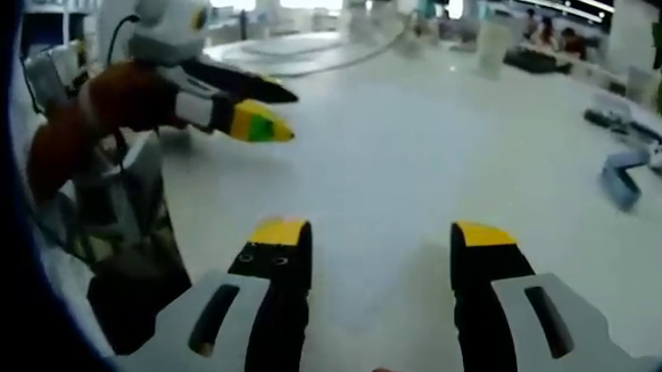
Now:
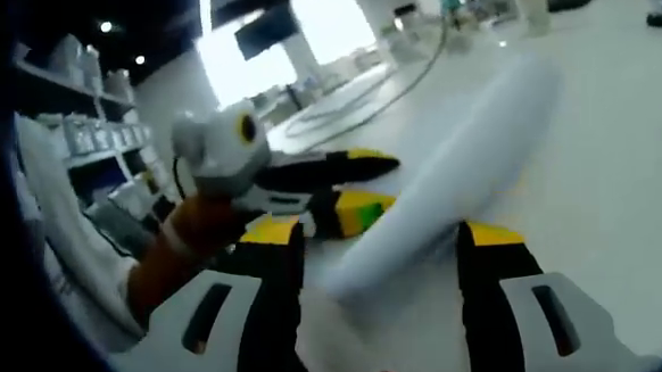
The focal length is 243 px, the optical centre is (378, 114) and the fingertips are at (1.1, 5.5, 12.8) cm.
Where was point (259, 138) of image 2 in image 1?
[203, 33]
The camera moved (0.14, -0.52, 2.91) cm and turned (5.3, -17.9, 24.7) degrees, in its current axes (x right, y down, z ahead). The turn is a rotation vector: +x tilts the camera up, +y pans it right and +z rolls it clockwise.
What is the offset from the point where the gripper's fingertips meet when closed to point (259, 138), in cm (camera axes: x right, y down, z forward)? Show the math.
Match in image 1: (203, 33)
Lens distortion: too large to triangulate
Estimated depth ≈ 19.4 cm
Right of the camera ≈ -10.4 cm
Down from the camera ≈ 2.1 cm
Offset = (right, down, depth) - fingertips = (-10.4, 2.1, 19.4) - (1.1, 5.5, 12.8) = (-11.5, -3.4, 6.6) cm
Would closing now pinch that exact spot? no
